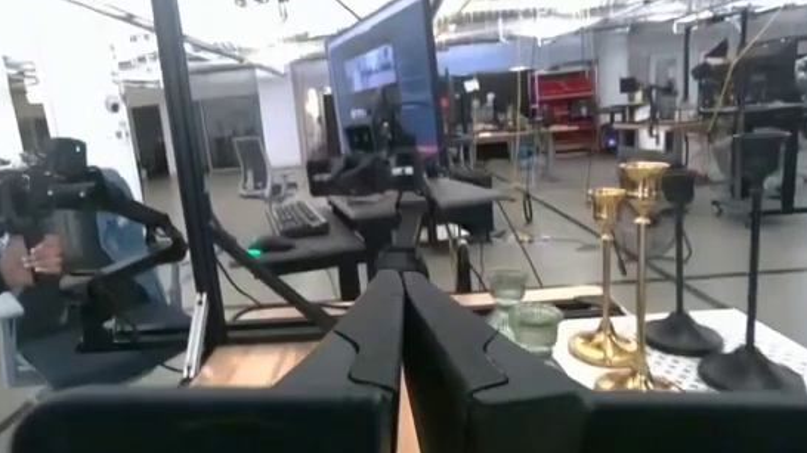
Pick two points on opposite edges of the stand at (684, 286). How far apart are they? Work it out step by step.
True span ≈ 17.2 cm
Opposite edges: (684, 170), (684, 354)
Span in pixels = 354 - 170 = 184 px
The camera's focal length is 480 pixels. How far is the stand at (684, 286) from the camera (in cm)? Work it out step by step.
Distance = focal length · true span / span in pixels = 480 · 17.2 / 184 = 44.9 cm
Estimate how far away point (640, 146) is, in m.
4.864
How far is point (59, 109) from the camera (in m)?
3.990
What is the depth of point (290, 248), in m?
1.277
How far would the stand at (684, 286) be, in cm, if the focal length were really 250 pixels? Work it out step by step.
Distance = focal length · true span / span in pixels = 250 · 17.2 / 184 = 23.4 cm
